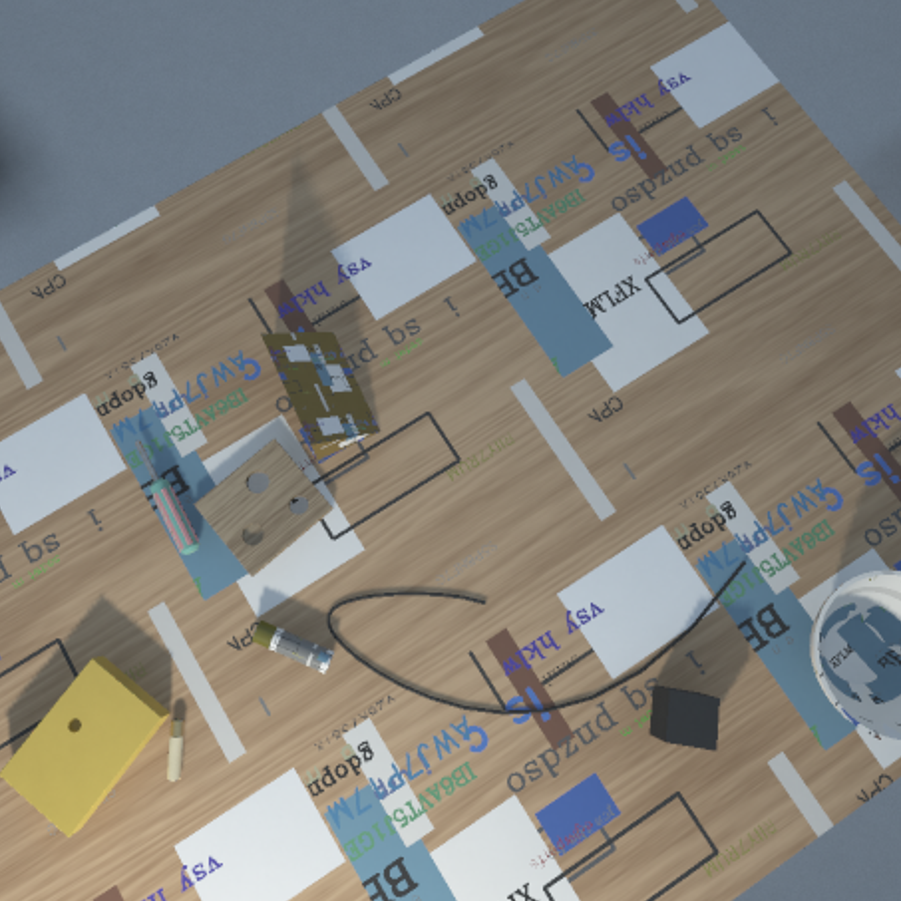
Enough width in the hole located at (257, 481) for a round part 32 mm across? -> No
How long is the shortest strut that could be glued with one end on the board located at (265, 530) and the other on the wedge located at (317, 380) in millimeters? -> 16 mm
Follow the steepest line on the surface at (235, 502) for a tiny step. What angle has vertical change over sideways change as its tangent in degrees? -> 0°
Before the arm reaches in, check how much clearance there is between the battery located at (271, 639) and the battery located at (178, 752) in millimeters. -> 80 mm
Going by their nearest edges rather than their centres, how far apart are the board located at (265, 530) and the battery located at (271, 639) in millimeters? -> 36 mm
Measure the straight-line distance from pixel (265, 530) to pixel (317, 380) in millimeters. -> 132 mm
